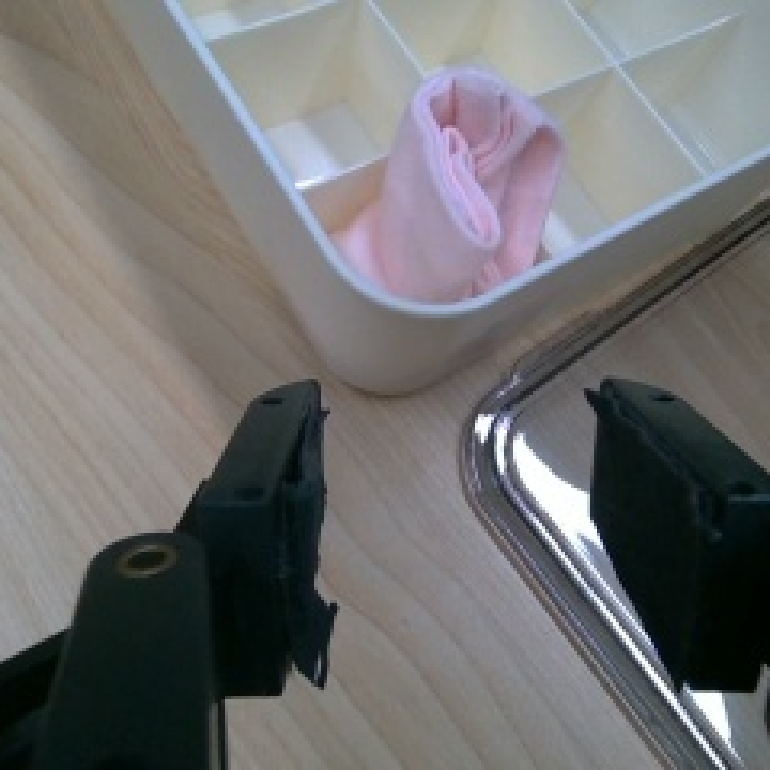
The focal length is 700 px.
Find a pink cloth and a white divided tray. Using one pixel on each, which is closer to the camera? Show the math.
Pink cloth: pixel (441, 239), depth ≈ 17.8 cm
White divided tray: pixel (691, 88), depth ≈ 27.4 cm
Comparison: 17.8 < 27.4
Answer: pink cloth
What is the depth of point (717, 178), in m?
0.180
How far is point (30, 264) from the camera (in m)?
0.222
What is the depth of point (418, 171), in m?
0.181
